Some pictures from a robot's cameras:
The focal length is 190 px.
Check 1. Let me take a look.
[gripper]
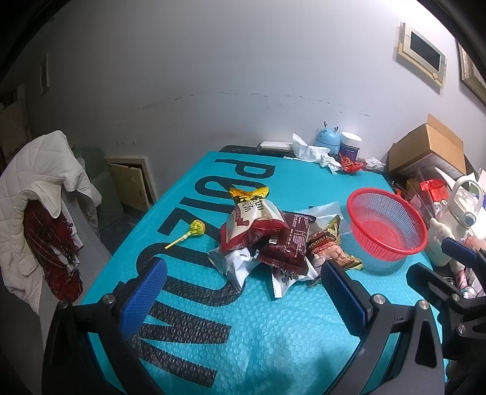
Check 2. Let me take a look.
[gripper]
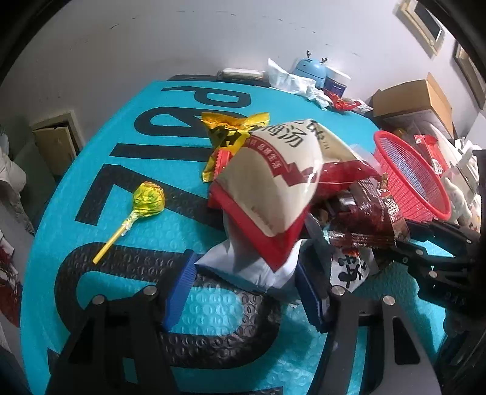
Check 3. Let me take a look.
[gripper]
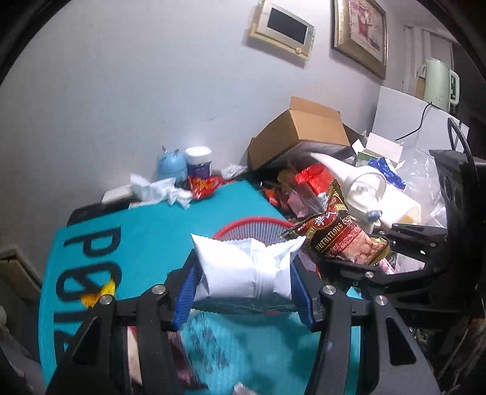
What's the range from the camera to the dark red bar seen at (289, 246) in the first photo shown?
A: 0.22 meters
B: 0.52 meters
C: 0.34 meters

A: 0.22 meters

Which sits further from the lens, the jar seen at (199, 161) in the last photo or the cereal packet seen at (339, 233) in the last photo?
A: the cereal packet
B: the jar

B: the jar

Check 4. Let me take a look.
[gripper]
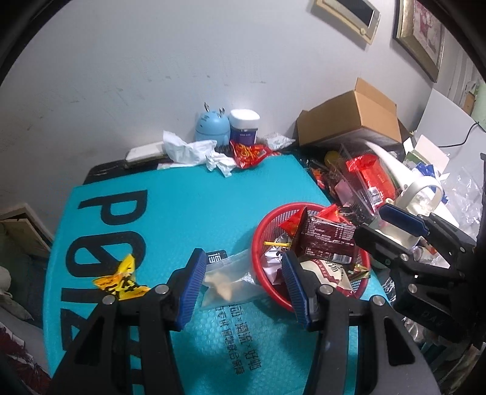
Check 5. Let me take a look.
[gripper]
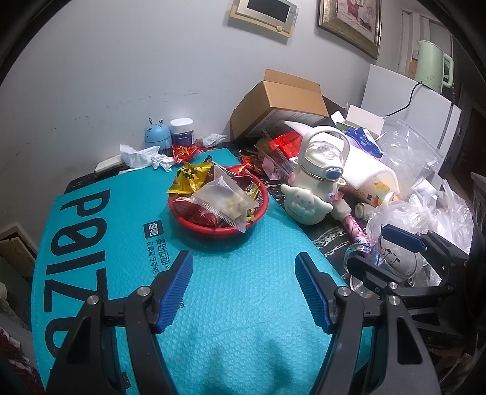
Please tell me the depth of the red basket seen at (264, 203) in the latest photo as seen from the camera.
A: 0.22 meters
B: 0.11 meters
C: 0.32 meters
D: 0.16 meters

C: 0.32 meters

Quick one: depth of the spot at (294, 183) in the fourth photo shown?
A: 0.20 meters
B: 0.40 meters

B: 0.40 meters

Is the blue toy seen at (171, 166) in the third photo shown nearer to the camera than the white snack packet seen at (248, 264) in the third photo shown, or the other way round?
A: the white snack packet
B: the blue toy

A: the white snack packet

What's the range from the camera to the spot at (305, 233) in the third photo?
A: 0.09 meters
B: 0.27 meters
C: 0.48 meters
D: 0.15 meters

D: 0.15 meters

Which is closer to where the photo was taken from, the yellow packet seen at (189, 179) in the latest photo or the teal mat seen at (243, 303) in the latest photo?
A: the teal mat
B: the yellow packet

A: the teal mat

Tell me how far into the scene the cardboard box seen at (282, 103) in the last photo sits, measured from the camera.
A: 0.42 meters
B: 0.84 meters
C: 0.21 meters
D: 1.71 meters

A: 0.42 meters

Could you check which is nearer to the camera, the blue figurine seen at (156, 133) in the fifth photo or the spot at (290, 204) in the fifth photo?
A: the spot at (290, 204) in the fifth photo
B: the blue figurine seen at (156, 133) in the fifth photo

A: the spot at (290, 204) in the fifth photo

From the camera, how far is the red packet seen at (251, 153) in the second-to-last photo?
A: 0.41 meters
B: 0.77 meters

A: 0.41 meters

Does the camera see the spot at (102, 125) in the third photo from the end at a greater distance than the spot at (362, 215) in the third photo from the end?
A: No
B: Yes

B: Yes

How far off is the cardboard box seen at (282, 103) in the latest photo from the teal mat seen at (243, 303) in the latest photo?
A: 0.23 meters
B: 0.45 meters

B: 0.45 meters

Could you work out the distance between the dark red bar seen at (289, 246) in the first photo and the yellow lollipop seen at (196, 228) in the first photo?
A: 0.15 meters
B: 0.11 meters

A: 0.15 meters

